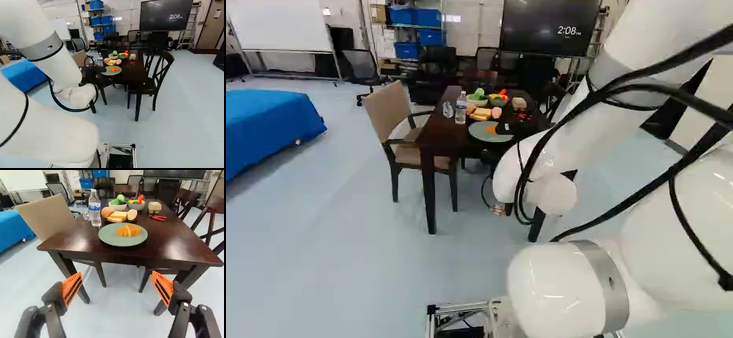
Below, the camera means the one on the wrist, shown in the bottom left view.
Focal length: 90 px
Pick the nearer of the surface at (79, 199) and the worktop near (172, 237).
The worktop near (172, 237)
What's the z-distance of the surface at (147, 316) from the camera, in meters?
~0.759m
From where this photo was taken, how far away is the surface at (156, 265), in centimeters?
~35.5cm
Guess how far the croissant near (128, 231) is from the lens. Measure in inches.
~17.3in
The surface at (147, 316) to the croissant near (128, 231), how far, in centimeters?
~78.4cm
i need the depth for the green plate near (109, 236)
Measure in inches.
~17.8in
